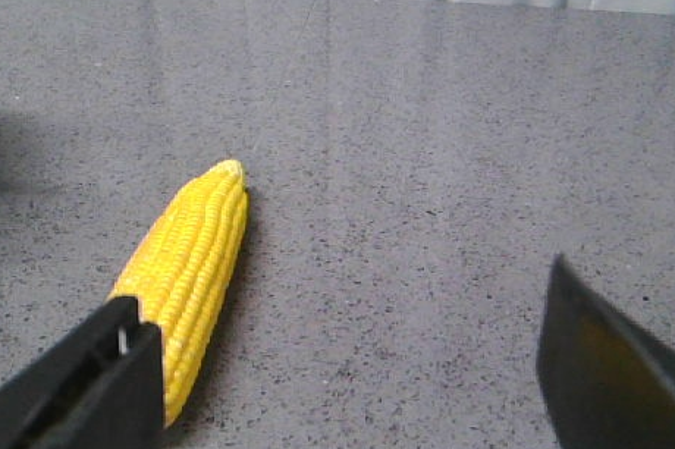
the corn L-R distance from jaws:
left by 75 mm
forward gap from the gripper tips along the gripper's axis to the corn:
190 mm
